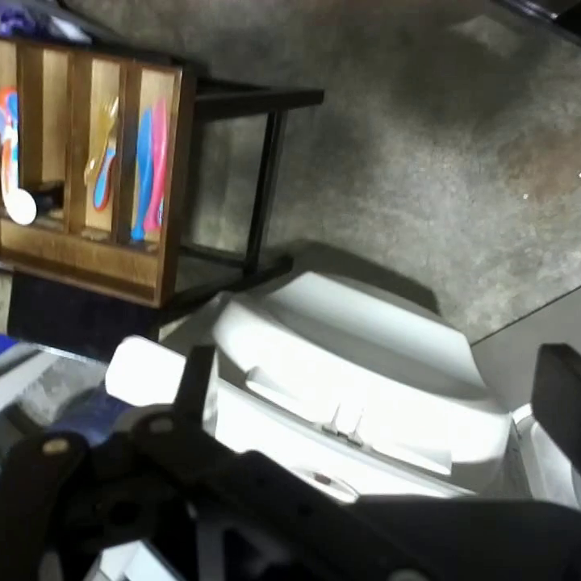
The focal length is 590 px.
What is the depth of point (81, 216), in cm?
80.7
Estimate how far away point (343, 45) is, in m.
1.375
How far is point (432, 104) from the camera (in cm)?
137.0
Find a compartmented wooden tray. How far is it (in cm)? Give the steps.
Pixel: (97, 98)
Endpoints: (60, 281), (84, 48)
Size in pixels = √((84 - 60)² + (281 - 48)²) = 234 px
True size ≈ 30.8 cm
Depth = focal length · true size / size in pixels = 590 · 30.8 / 234 = 77.7 cm
